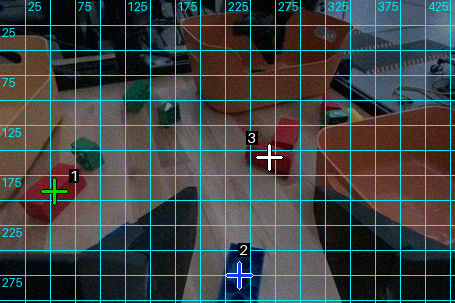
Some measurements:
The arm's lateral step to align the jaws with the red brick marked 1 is 7.8 inches to the left.
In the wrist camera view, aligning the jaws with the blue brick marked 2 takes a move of 0.0 inches to the left and 4.8 inches down.
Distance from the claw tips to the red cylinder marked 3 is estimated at 9.6 inches.
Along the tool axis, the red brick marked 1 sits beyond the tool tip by 6.4 inches.
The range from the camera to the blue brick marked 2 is 9.0 inches.
